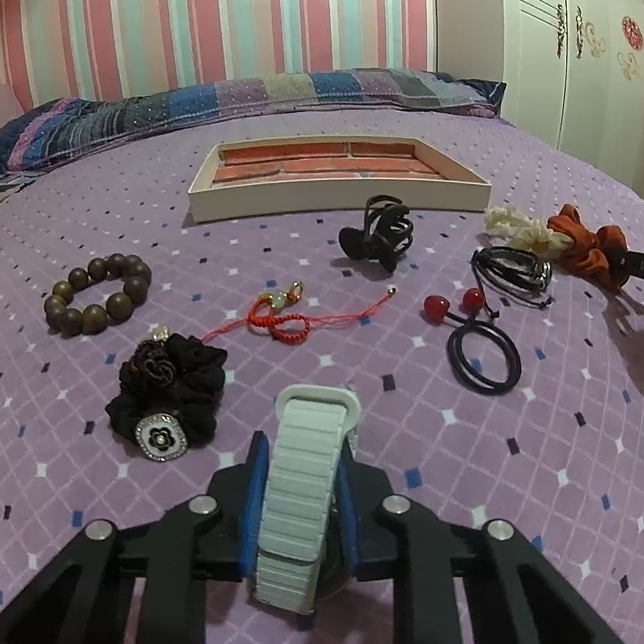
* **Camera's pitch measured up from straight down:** 49°
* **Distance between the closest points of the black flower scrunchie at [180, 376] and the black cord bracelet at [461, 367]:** 11.6 cm
